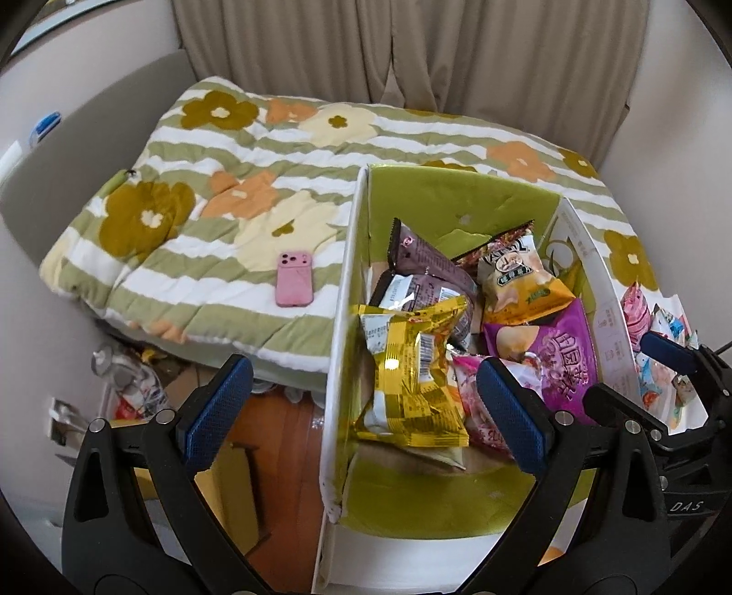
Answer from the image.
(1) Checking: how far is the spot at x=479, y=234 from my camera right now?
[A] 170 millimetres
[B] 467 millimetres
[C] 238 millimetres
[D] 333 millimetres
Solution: D
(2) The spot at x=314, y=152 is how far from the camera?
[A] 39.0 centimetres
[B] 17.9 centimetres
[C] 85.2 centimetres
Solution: C
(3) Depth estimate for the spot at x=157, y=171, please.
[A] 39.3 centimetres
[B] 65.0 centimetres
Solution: B
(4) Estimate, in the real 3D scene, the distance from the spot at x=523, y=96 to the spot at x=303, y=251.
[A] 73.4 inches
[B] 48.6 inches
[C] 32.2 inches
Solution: B
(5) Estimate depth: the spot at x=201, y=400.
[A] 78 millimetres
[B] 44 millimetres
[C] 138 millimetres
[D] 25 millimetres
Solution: A
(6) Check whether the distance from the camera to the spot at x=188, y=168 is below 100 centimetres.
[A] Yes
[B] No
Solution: A
